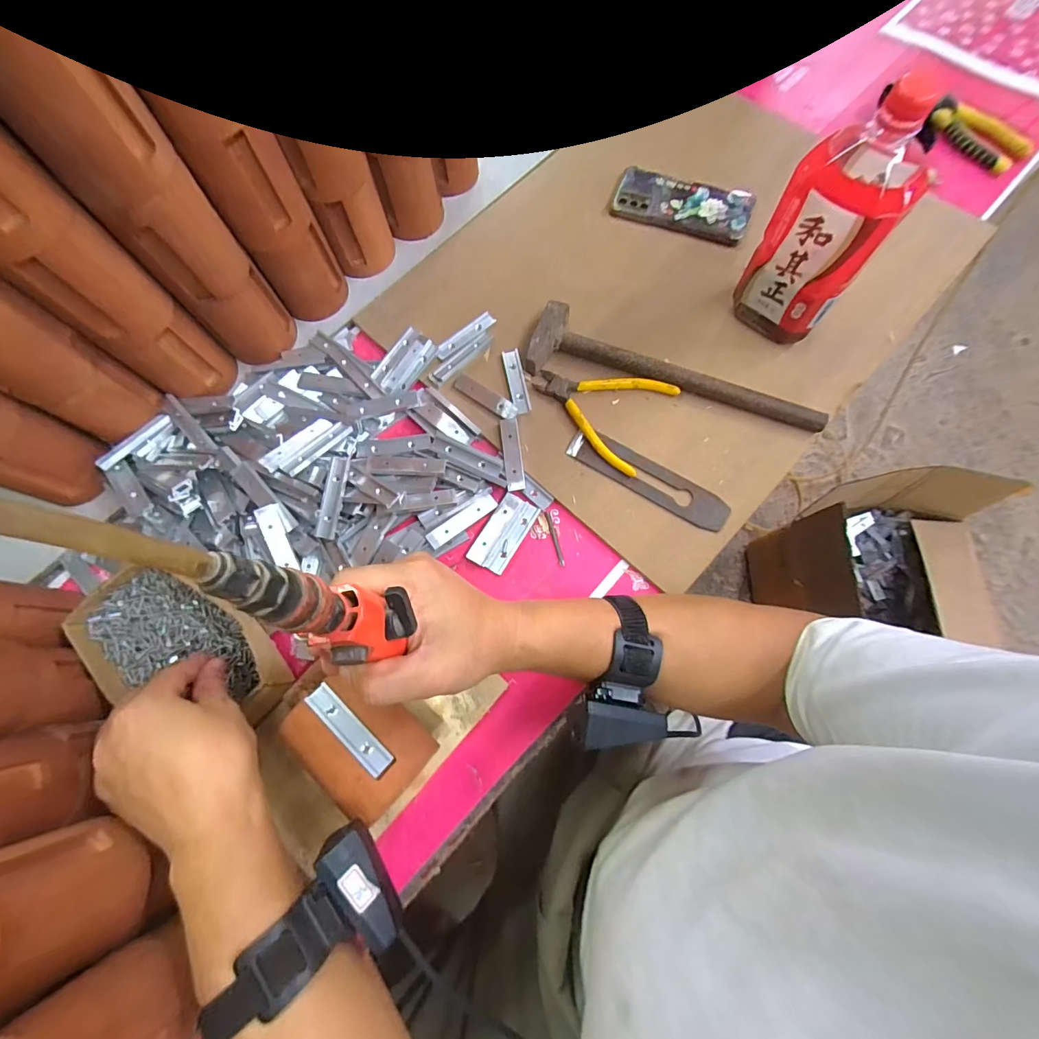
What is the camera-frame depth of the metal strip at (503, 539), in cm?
46.8
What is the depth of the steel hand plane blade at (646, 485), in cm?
47.4
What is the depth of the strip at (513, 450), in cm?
48.5
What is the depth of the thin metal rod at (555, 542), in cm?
46.8
